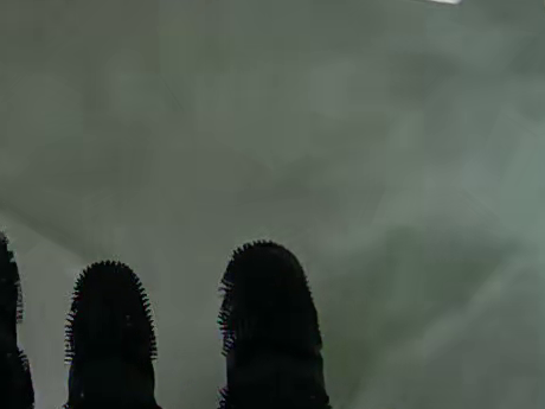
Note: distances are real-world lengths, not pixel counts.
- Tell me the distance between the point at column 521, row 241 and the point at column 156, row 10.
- It comes to 53.3 centimetres.
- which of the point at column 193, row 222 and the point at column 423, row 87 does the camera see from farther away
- The point at column 423, row 87 is deeper.
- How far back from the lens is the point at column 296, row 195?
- 66.9 centimetres.
